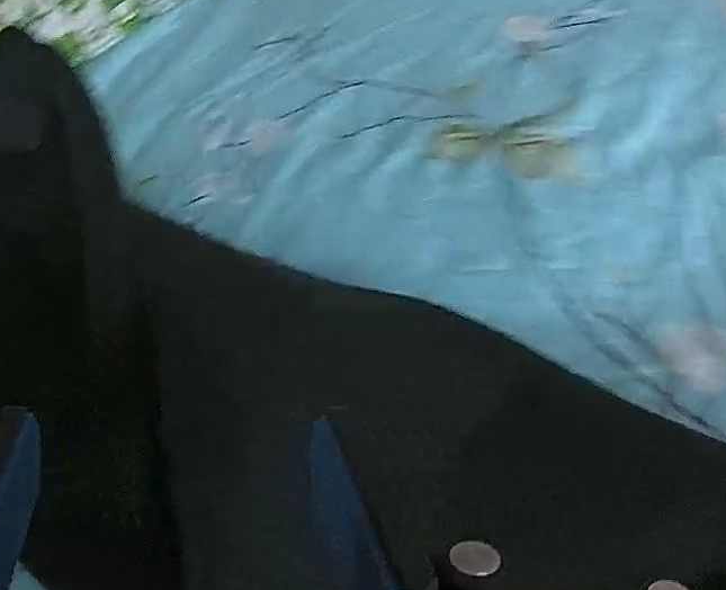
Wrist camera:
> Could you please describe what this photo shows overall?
A large piece of black fabric, which looks like a pair of pants, lies across a light blue cloth with a pattern of flowers and branches. Two blue pointed gripper fingers reach in from the bottom, and pale round pieces are visible near the lower right. A bit of green and white pattern shows in the top left corner, and the image is somewhat blurry.
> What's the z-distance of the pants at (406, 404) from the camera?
215 mm.
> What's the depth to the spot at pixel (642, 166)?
294 mm.
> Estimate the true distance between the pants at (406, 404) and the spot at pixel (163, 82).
355 mm.
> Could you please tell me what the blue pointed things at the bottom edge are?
They look like gripper fingers.
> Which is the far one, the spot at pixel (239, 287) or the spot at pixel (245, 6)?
The spot at pixel (245, 6).
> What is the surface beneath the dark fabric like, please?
It is a slightly wrinkled, light blue cloth printed with flowers and branches.
